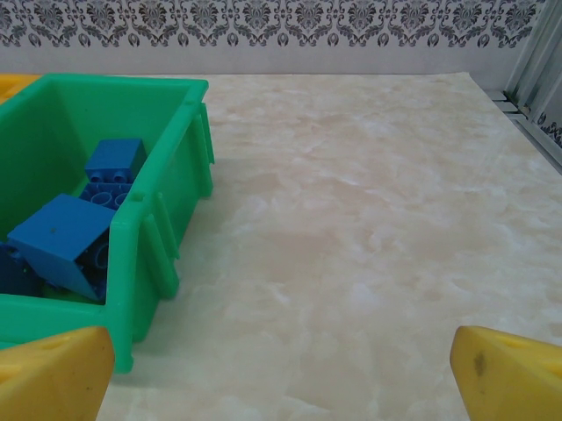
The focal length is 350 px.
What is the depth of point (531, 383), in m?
0.066
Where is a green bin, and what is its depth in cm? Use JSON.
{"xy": [55, 122], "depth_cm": 24.4}
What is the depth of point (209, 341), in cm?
18.6
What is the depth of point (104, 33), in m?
0.405
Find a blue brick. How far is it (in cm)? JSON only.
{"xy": [61, 241], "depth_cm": 14.9}
